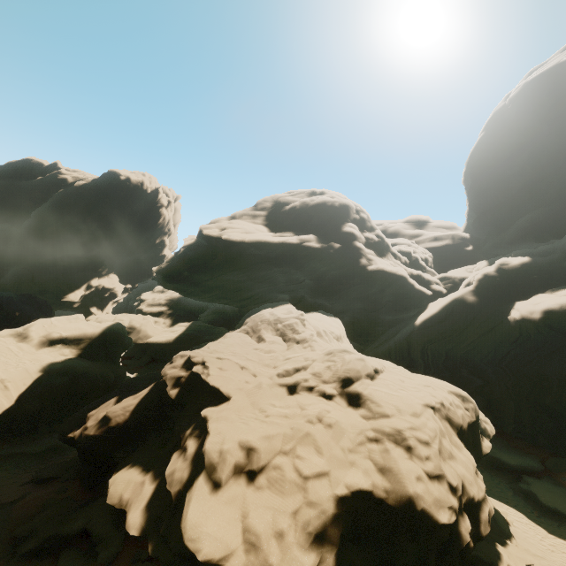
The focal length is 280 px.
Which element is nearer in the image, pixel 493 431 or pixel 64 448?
pixel 493 431

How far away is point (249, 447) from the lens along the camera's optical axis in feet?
30.7

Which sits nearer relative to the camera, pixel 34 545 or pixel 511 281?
pixel 34 545

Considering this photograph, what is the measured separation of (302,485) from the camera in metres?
8.50

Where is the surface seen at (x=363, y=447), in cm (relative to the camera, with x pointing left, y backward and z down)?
(-283, -991, 574)

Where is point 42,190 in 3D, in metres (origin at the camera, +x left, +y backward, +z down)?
(44.12, -52.00, -16.98)

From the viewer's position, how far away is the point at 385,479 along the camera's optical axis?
29.3ft

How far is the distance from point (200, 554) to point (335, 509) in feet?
12.3

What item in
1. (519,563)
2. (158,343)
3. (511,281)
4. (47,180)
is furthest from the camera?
(47,180)

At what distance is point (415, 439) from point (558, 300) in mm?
21228

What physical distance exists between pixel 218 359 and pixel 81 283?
137ft

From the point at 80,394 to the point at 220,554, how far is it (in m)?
21.2

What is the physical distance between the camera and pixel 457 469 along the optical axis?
10.1 m

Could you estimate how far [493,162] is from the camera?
182 feet

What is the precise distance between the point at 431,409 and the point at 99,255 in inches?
2091

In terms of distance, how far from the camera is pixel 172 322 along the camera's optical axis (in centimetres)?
4762

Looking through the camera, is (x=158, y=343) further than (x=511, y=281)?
Yes

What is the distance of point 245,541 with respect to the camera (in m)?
7.26

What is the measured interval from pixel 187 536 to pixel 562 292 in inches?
1206

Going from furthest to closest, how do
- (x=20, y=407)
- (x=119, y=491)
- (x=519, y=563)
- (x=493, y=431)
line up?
(x=20, y=407) > (x=493, y=431) > (x=519, y=563) > (x=119, y=491)

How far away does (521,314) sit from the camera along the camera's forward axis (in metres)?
23.7

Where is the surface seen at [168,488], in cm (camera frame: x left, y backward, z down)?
(356, -879, 639)

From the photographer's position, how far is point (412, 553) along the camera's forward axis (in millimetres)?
7812
